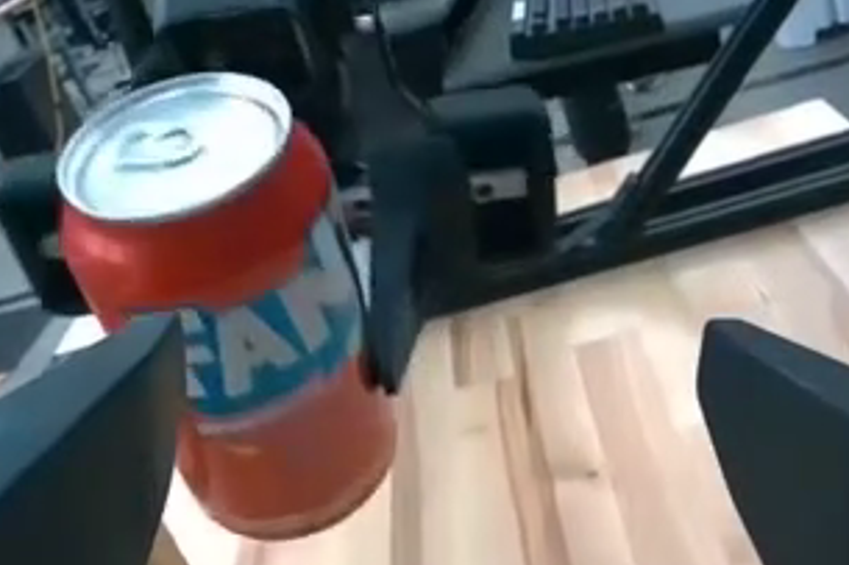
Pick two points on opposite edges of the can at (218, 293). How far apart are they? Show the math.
Real size: about 12.5 cm
Edge pixels: (163, 81), (282, 539)
Apparent size = sqrt((282 - 163)^2 + (539 - 81)^2) = 473 px
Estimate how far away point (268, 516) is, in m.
0.24
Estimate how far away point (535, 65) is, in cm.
96.2
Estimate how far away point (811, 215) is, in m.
0.66
